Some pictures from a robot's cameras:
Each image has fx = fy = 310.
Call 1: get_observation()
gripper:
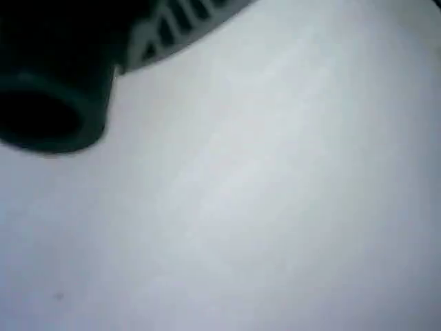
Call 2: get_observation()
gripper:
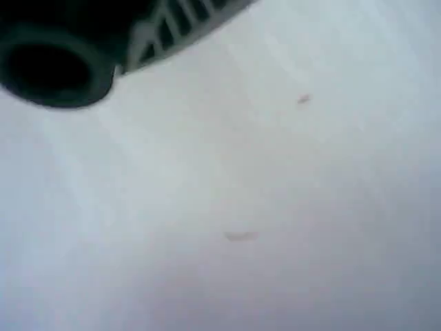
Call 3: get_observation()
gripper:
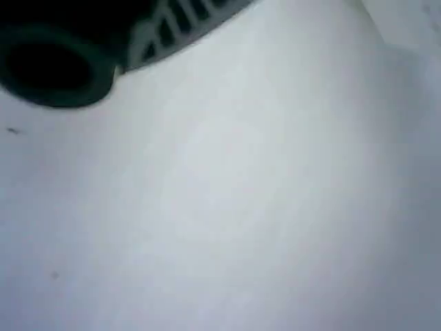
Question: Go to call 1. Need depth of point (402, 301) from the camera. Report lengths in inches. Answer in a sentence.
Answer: The depth of point (402, 301) is 8.9 inches.

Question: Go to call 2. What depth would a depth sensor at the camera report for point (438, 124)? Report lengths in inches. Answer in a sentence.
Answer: The camera sees point (438, 124) at a depth of 7.6 inches.

